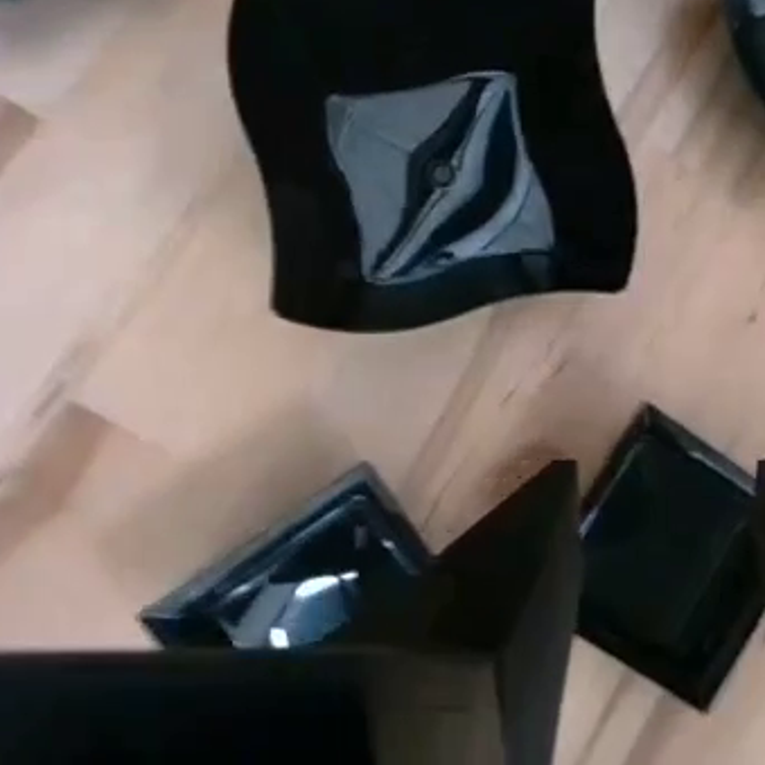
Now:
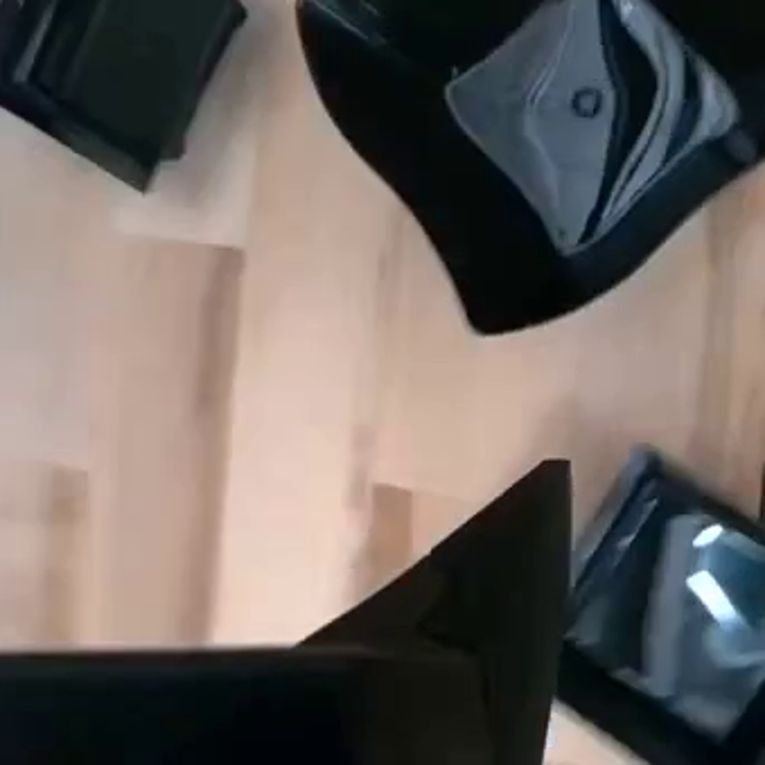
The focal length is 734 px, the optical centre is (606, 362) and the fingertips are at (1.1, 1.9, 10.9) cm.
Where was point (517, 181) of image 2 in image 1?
[356, 202]
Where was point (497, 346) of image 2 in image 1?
[266, 330]
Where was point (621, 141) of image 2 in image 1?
[459, 218]
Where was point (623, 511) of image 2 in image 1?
[323, 511]
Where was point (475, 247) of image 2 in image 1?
[301, 236]
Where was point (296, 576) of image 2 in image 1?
out of view
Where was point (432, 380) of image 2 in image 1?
[184, 331]
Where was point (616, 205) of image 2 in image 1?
[431, 263]
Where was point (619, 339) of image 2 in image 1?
[376, 373]
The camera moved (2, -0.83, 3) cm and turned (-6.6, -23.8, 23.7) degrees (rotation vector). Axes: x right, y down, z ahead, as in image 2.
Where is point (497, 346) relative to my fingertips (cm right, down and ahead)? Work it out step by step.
Same point in image 1: (266, 330)
Lens distortion: small
With the camera's turn undone = (266, 330) rotated by (6.6, 23.8, -23.7) degrees = (582, 321)
Shift in x = 582 - 497 = 85 px
Pixels from centre = 582 - 606 = -24 px
Depth = (focal length × move right - pixels from centre × move ahead) / shift = (734 × 2 - (-24) × 3) / 85 = (1468 - (-72)) / 85 = 1540 / 85 = 18.1 cm
Right of the camera = (x - centre x) × depth / focal length = (497 - 606) × 18.1 / 734 = -2.7 cm
Down from the camera = (y - centre y) × depth / focal length = (346 - 362) × 18.1 / 734 = -0.4 cm
From the fingertips = (right, down, depth) - fingertips = (-2.7, -0.4, 18.1) - (1.1, 1.9, 10.9) = (-3.8, -2.3, 7.2) cm
Is that point where the fingertips would close? no
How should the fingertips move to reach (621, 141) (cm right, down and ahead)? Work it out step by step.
Same point in image 1: (459, 218)
Lens distortion: small
With the camera's turn undone = (459, 218) rotated by (6.6, 23.8, -23.7) degrees = (695, 141)
Shift in x = 695 - 621 = 74 px
Pixels from centre = 695 - 606 = 89 px
Depth = (focal length × move right - pixels from centre × move ahead) / shift = (734 × 2 - 89 × 3) / 74 = (1468 - 267) / 74 = 1201 / 74 = 16.2 cm
Right of the camera = (x - centre x) × depth / focal length = (621 - 606) × 16.2 / 734 = 0.3 cm
Down from the camera = (y - centre y) × depth / focal length = (141 - 362) × 16.2 / 734 = -4.9 cm
From the fingertips = (right, down, depth) - fingertips = (0.3, -4.9, 16.2) - (1.1, 1.9, 10.9) = (-0.8, -6.8, 5.3) cm
Is that point where the fingertips would close? no
